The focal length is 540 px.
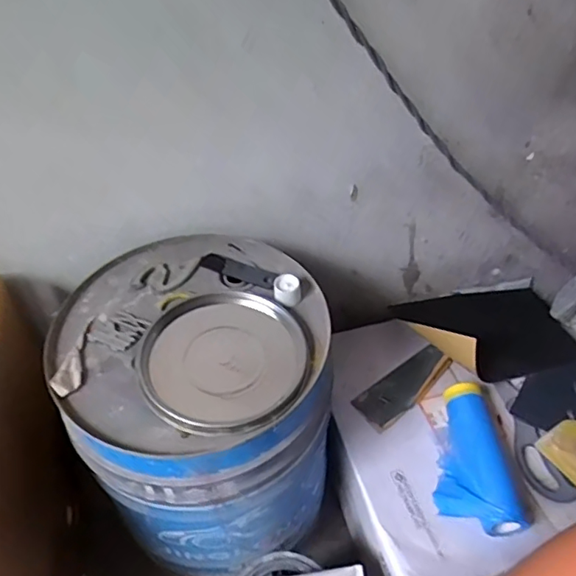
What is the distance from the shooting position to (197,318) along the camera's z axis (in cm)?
50.4

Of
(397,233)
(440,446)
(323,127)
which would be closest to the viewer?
(323,127)

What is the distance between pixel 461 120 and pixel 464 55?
11.2cm

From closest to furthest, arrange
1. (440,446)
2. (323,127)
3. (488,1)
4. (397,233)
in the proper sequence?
(488,1)
(323,127)
(440,446)
(397,233)

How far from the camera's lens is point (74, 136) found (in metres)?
0.55

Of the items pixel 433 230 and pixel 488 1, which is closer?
pixel 488 1

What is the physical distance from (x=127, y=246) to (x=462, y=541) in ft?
1.56

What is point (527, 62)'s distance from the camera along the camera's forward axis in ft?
1.84

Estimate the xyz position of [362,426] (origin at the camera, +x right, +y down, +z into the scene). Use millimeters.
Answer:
(88, 163, 637)

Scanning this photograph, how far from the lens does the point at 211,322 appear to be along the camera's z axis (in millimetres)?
505

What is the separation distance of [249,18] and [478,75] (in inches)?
9.98

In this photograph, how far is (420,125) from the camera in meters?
0.55

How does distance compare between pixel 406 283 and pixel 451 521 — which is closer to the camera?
pixel 451 521

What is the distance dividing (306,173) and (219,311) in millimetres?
195

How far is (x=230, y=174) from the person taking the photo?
587mm

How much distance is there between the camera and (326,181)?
0.61 m

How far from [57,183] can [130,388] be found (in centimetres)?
25.1

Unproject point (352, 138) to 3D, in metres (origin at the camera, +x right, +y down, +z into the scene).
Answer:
(0.067, -0.157, 0.563)

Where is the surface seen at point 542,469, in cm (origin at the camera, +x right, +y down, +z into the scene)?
(27.9, 19.9, 59.1)

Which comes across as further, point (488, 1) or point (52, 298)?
point (52, 298)

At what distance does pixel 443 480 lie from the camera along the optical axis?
0.59 m

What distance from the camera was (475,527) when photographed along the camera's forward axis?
21.69 inches

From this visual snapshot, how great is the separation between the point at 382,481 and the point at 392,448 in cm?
4.4
